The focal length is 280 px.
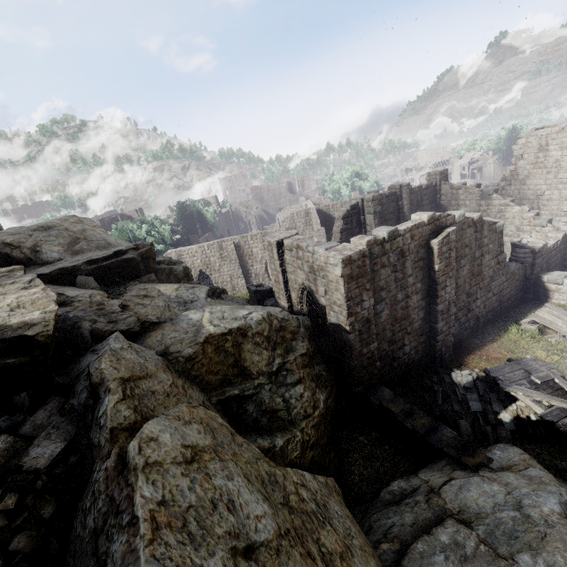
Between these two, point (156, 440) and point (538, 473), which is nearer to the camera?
point (156, 440)

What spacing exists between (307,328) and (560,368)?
1151 centimetres

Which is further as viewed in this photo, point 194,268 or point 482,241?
point 194,268

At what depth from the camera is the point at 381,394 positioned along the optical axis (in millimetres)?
11453

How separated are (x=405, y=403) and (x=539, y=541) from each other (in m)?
4.94

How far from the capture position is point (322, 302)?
1218 cm

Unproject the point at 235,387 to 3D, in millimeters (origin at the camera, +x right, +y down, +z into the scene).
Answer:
(-1263, 2724, 7418)

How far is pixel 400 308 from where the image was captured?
482 inches

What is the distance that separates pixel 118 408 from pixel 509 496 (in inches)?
366

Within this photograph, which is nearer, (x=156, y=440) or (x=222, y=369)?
(x=156, y=440)

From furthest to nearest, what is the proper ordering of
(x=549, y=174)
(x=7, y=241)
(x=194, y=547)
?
(x=549, y=174), (x=7, y=241), (x=194, y=547)

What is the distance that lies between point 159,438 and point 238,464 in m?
1.47

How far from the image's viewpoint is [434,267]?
12.3 m

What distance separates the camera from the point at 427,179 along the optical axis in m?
26.1

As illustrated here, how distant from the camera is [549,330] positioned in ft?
48.6

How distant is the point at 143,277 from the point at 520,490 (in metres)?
15.9

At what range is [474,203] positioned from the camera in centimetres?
2359

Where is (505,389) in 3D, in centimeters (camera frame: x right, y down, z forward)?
(791, 377, 1010)

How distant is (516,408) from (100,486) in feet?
43.5

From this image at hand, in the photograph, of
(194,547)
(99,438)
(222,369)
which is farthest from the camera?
(222,369)

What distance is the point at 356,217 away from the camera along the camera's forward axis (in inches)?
870

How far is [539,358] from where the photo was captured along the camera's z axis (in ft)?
42.7

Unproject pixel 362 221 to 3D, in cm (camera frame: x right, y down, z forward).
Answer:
(619, -481, 2214)
